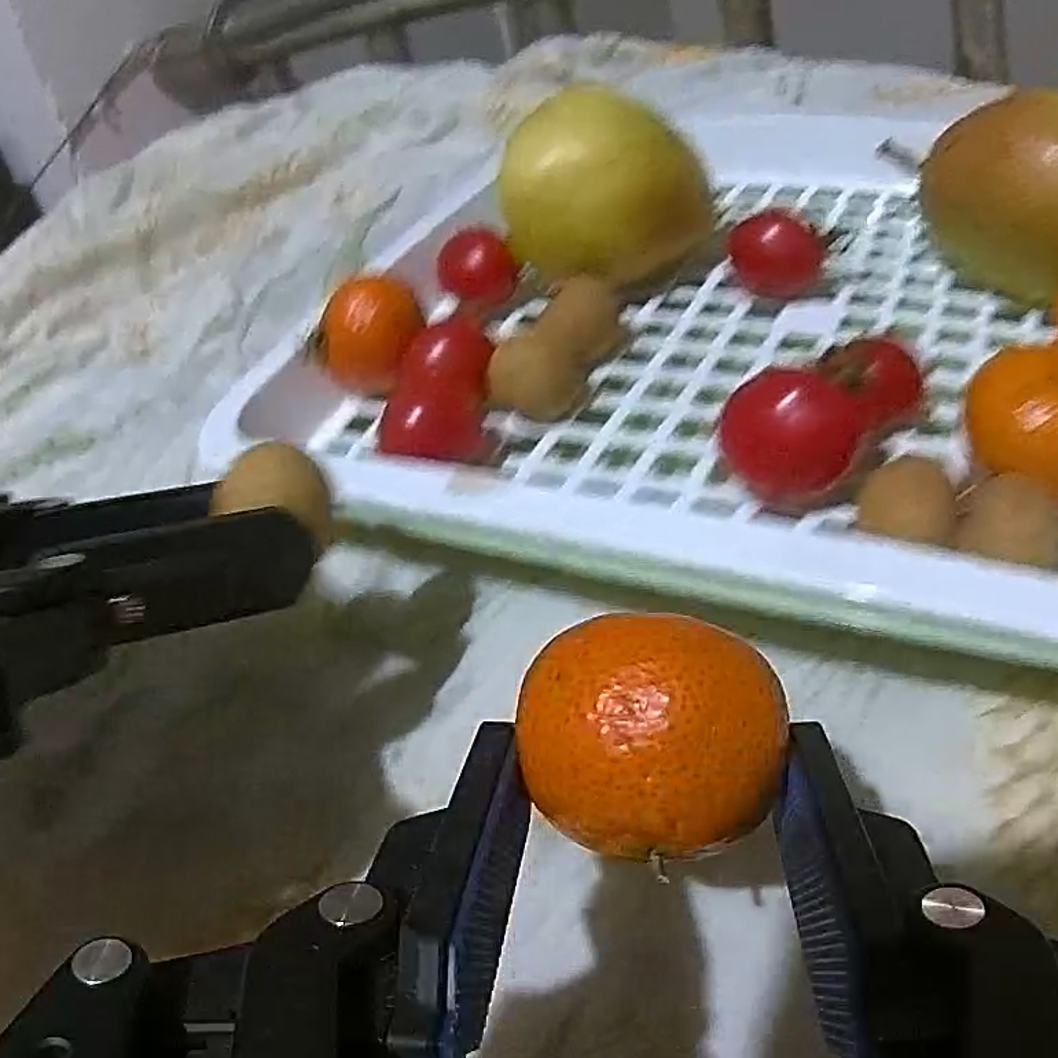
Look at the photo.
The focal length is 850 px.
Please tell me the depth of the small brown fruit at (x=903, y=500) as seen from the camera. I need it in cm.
Looks like 17 centimetres.
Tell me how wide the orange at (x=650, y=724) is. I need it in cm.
3 centimetres
